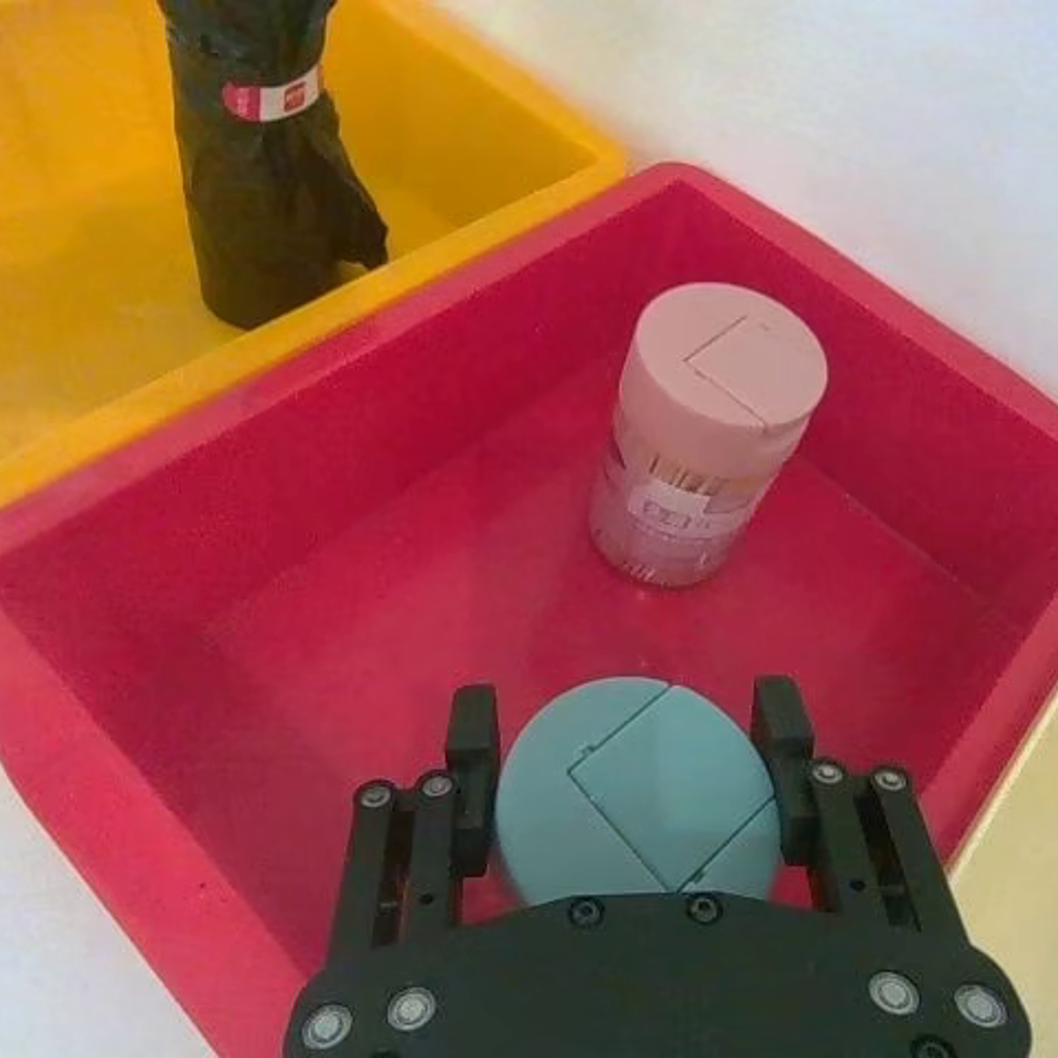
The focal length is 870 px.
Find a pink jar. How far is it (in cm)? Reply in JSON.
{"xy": [704, 433], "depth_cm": 20.5}
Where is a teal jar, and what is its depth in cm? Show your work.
Pixel: (633, 801)
Edges: (498, 793), (769, 785)
Apparent span = √((769 − 498)² + (793 − 785)²) = 271 px
Physical span ≈ 4.2 cm
Distance = focal length × physical span / apparent span = 870 × 4.2 / 271 = 13.5 cm
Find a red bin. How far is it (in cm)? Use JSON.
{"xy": [217, 574], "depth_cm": 22.1}
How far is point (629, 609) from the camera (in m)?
0.261
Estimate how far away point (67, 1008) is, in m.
0.188
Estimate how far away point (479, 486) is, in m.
0.273
